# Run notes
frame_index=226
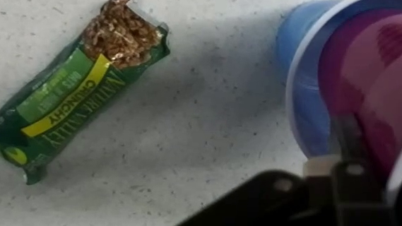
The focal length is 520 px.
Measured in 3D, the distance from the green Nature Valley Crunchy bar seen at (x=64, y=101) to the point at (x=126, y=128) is 0.048 metres.
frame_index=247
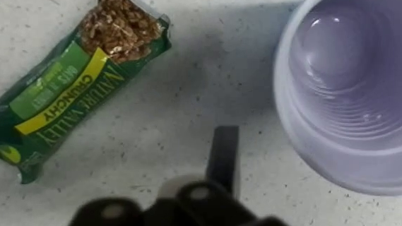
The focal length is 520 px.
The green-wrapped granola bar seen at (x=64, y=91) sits 0.290 metres from the camera.
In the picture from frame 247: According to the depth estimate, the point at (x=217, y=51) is 0.311 metres from the camera.
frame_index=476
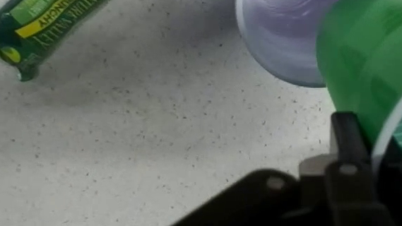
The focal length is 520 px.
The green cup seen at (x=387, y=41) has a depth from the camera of 0.159 metres.
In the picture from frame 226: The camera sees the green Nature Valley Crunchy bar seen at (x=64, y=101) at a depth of 0.307 metres.
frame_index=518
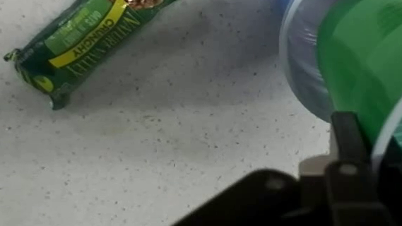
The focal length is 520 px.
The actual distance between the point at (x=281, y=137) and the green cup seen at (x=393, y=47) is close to 0.255 metres.
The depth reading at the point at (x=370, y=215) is 0.101 metres.
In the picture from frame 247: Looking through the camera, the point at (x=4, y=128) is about 0.298 metres away.
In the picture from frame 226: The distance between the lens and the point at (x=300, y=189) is 0.121 metres.
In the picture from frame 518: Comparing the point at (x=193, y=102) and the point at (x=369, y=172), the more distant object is the point at (x=193, y=102).
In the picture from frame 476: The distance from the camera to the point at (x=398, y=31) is 0.159 metres.
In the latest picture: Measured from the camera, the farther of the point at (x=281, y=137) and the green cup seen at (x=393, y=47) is the point at (x=281, y=137).
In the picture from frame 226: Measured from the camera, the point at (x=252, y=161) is 0.352 metres away.
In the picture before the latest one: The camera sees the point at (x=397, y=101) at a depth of 0.133 metres.
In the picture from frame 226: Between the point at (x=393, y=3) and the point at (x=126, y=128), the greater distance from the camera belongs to the point at (x=126, y=128).
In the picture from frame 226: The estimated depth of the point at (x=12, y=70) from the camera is 0.326 metres.
